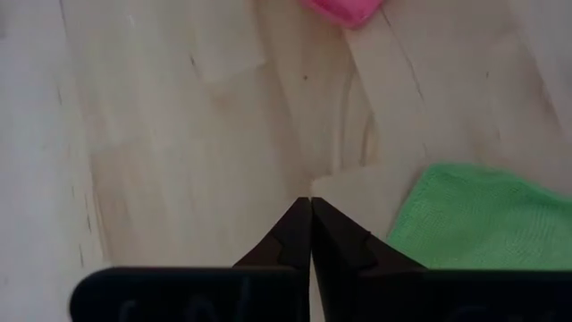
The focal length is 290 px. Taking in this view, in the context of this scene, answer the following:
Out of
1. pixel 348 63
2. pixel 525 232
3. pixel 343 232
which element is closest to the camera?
pixel 343 232

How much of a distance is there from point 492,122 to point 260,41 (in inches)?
5.62

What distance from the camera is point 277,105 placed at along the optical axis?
17.7cm

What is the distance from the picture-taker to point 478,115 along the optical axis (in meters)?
0.160

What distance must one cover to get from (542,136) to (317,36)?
137mm

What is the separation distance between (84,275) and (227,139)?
0.129 meters

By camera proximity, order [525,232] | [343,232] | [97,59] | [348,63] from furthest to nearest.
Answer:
[97,59] → [348,63] → [525,232] → [343,232]

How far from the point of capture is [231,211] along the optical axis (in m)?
0.175

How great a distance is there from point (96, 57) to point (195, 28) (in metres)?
0.073

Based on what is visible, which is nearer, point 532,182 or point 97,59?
point 532,182

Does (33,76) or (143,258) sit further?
(33,76)

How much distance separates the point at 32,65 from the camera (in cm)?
20.4

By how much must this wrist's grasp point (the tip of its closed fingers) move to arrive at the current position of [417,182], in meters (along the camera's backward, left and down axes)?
(-0.047, -0.060, -0.009)

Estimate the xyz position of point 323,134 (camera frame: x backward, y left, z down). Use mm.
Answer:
(-171, -20, -17)

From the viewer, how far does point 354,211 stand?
0.165 metres

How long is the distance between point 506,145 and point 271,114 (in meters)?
0.133

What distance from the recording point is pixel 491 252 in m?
0.139

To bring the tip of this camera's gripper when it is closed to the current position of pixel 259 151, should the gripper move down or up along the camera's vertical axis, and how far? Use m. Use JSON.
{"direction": "up", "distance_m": 0.027}

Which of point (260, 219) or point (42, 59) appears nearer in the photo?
point (260, 219)

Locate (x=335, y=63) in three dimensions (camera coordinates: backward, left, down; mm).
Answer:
(-174, -28, -61)

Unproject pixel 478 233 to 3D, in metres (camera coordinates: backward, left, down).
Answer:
(-0.144, -0.096, 0.035)

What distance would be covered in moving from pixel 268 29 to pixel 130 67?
9.7cm

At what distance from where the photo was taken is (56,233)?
0.625ft

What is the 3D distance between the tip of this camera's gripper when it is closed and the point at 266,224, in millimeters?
68

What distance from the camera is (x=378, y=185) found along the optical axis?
16.4 centimetres

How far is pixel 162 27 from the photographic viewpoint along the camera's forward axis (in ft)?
0.631

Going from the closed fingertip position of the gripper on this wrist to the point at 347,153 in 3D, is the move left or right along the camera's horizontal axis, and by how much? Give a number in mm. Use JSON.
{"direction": "right", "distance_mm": 24}
